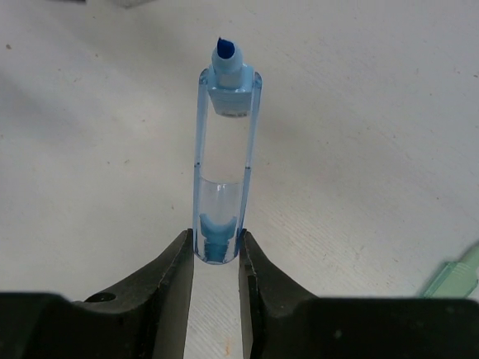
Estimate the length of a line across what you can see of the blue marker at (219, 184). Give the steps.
Real size ≈ 8.8 cm
Edges: (211, 263), (234, 43)
Apparent size = √((234 - 211)² + (263 - 43)²) = 221 px
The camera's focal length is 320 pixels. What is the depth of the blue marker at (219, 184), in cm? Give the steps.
Depth = focal length × real size / apparent size = 320 × 8.8 / 221 = 12.7 cm
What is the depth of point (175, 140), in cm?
31.9
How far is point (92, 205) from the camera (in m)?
0.316
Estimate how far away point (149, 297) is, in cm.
7.4
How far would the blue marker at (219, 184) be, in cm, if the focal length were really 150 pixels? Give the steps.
Depth = focal length × real size / apparent size = 150 × 8.8 / 221 = 6.0 cm
